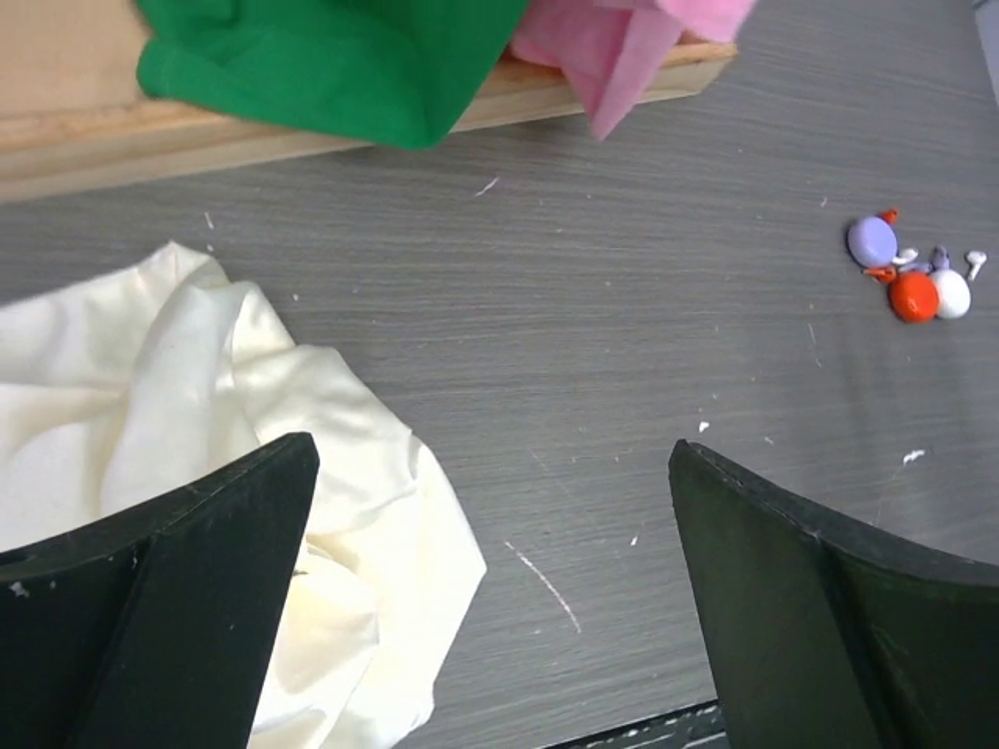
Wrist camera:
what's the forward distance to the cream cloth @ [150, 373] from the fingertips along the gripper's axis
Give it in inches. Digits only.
3.2

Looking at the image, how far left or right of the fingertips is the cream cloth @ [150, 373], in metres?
left by 0.144

